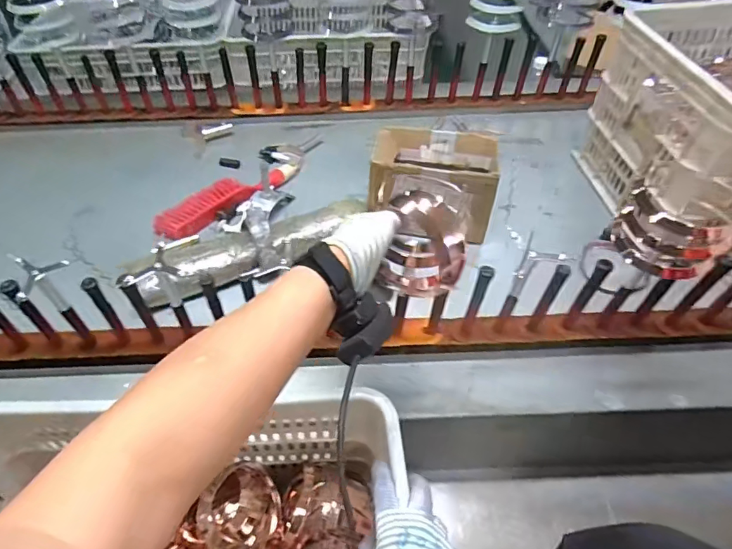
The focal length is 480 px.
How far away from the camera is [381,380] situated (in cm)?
69.2

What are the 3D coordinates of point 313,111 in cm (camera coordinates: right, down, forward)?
(-12.5, -38.0, 110.7)

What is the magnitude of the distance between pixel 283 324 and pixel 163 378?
0.315ft

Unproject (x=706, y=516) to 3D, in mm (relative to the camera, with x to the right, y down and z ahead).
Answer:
(497, 356, 741)

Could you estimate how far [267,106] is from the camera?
1.076 metres

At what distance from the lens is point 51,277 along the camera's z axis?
0.563 m

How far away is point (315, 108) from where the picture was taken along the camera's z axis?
3.615 feet

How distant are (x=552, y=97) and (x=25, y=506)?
118.3cm

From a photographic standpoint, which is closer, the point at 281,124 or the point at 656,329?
the point at 656,329

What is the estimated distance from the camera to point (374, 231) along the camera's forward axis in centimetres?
44.3

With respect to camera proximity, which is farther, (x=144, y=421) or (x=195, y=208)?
(x=195, y=208)

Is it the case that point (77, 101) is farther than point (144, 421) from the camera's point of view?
Yes

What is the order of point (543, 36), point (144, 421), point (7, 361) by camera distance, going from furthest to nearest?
point (543, 36)
point (7, 361)
point (144, 421)

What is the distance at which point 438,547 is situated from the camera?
44.1 cm

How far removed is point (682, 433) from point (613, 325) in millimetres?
209

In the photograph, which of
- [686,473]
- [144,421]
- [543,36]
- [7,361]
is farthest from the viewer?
[543,36]

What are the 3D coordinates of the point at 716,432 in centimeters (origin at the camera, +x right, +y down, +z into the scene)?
(50.9, 23.0, 73.7)

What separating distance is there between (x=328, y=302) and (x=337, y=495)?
356 mm

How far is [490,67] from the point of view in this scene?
1.064 metres

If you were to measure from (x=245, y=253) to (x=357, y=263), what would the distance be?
15.71 inches

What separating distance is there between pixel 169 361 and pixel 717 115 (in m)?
0.768

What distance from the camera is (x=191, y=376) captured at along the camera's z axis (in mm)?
278

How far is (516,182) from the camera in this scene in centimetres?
97.2
